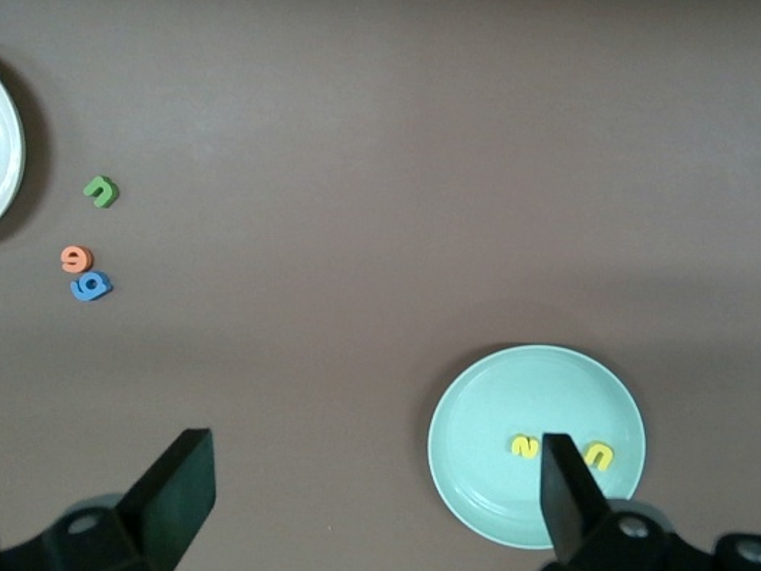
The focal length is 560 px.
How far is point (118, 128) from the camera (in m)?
0.52
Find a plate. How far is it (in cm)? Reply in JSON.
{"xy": [528, 391], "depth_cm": 52.3}
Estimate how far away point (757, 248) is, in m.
0.50
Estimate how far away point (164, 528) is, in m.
0.12
